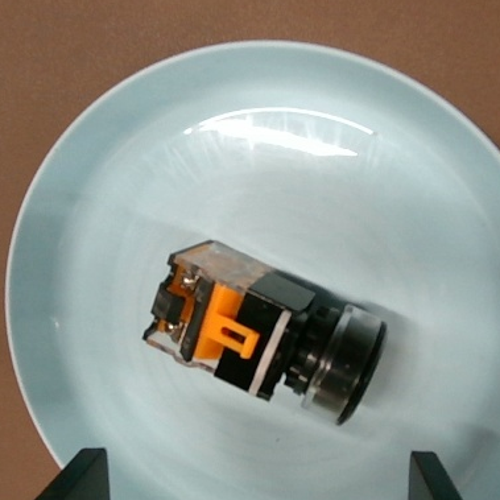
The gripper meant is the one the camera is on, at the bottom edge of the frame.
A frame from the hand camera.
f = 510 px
Measured along the approach axis, the fingertips are short of the pale blue plate @ 302,155 by 1.1 centimetres.
Centering the claw on the pale blue plate @ 302,155 means moving it 1.4 centimetres right and 10.4 centimetres up.
